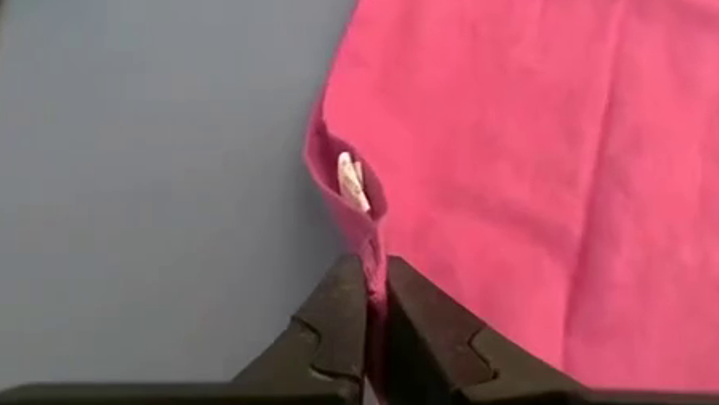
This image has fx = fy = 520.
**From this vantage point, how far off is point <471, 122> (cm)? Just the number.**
20.7

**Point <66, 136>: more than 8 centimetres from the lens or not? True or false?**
true

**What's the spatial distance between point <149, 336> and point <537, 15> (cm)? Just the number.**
20.1

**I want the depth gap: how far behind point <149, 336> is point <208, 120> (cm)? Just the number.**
2.8

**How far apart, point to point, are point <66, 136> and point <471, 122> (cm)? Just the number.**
15.6

